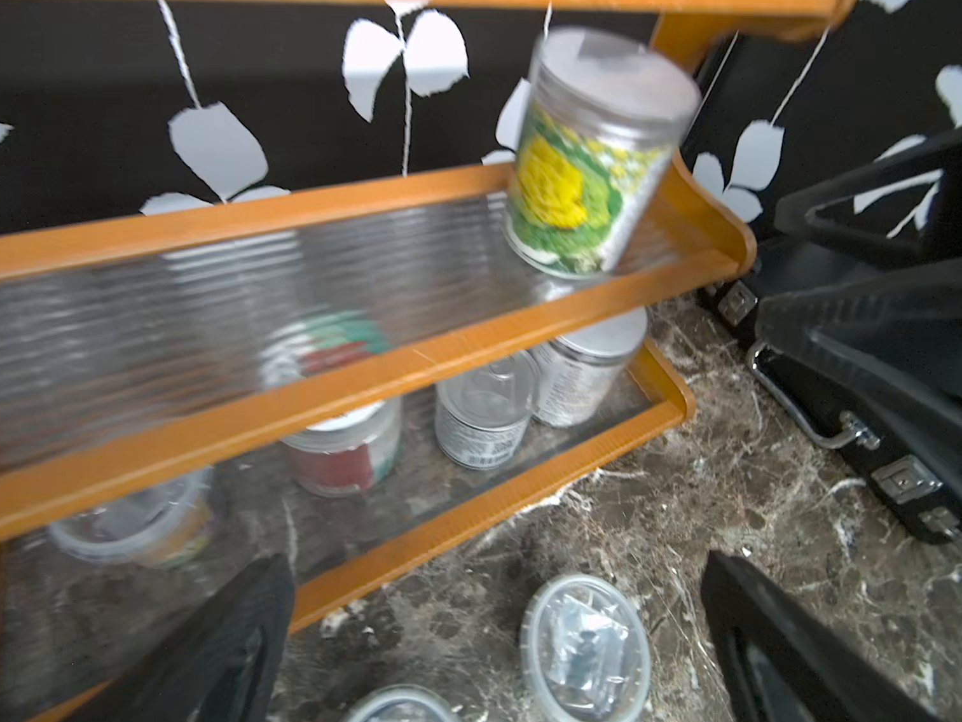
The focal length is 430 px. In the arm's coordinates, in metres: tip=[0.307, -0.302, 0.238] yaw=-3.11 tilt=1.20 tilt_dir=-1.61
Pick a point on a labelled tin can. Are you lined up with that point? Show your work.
Labelled tin can: at (583, 358)
Spot straight below the gripper: (436, 676)
Error right in the picture: about 0.077 m
Error up in the picture: about 0.152 m
Picture right, in the arm's axes = (cos(yaw), sin(yaw)) = (cos(-3.11), sin(-3.11)) = (-1.000, -0.032)
Picture up, in the arm's axes = (-sin(yaw), cos(yaw)) = (0.032, -1.000)
Move = error right * picture right + error up * picture up = 0.077 * (-1.000, -0.032) + 0.152 * (0.032, -1.000) = (-0.072, -0.154) m
Target = tip + move = (0.307, -0.302) + (-0.072, -0.154) = (0.235, -0.456) m
Distance to move = sqrt((-0.072)^2 + (-0.154)^2) = 0.170 m
Lined up (within 0.02 m)? 0.170 >= 0.02, so no
